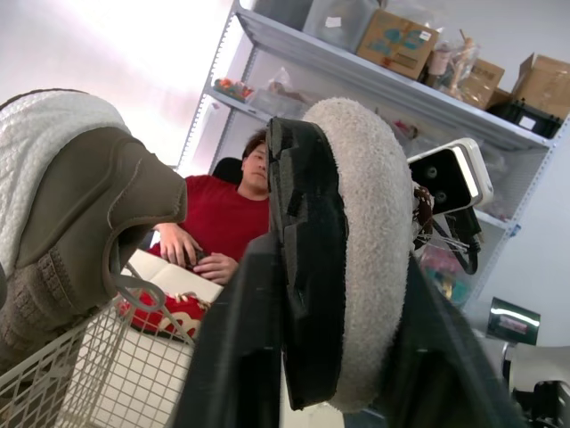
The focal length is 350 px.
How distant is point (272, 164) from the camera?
0.093m

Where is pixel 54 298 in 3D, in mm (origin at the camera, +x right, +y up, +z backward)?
(-130, -47, -196)

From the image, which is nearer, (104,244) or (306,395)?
(306,395)

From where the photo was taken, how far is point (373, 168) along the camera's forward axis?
0.213 feet

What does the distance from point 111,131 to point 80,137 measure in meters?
0.019

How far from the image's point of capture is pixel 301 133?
0.250 feet

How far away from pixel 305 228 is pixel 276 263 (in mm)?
13

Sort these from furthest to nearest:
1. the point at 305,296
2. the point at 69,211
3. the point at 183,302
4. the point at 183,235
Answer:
the point at 183,235 > the point at 183,302 > the point at 69,211 > the point at 305,296

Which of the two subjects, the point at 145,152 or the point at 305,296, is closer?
the point at 305,296

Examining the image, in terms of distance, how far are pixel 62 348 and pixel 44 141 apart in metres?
0.124

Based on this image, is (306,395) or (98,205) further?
(98,205)

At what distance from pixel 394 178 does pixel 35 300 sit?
21.2 cm

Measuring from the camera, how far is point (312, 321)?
0.062 m

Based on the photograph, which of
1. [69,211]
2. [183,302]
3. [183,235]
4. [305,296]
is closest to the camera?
[305,296]

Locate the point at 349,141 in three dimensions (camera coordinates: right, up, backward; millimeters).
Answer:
(13, 15, -70)

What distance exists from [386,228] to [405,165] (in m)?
0.017

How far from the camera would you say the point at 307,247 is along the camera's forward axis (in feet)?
0.208

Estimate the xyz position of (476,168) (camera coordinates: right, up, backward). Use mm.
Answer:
(123, 30, -224)

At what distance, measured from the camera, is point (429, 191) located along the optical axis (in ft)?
0.801

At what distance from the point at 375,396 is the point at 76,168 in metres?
0.196

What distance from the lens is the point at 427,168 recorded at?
9.47 inches

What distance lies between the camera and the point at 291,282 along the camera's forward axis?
0.065m

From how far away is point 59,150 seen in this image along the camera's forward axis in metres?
0.195
